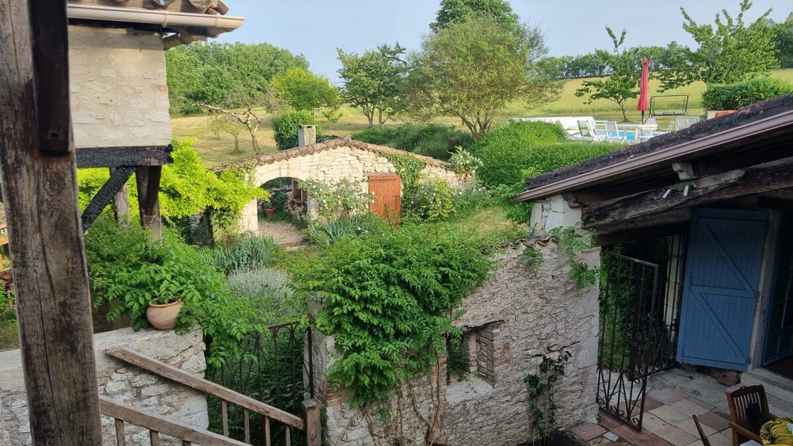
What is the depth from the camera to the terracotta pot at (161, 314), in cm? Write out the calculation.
Edges: (146, 311), (180, 311)
Real size across the line of sight ≈ 24.6 cm
Size in pixels = 180 − 146 = 34 px
Focal length ≈ 550 px
Depth = focal length × real size ÷ size in pixels = 550 × 24.6 ÷ 34 = 397.9 cm
